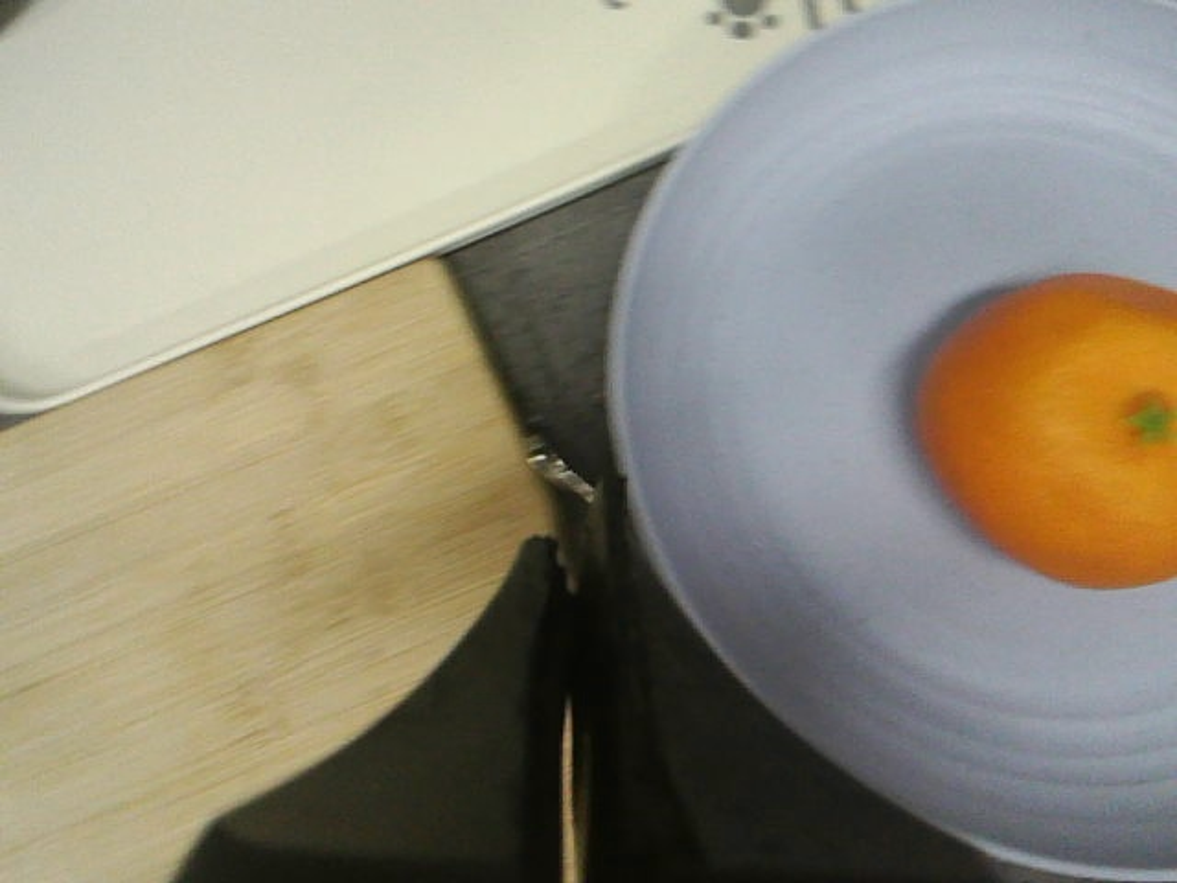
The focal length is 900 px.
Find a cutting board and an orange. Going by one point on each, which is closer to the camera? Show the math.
Cutting board: at (254, 534), depth ≈ 24.6 cm
Orange: at (1049, 394), depth ≈ 19.3 cm
Compare the depths: 19.3 < 24.6
Closer: orange
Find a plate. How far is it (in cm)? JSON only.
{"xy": [946, 151], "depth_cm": 26.6}
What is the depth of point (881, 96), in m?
0.26
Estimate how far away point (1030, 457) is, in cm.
19.4
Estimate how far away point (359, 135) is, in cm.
28.3
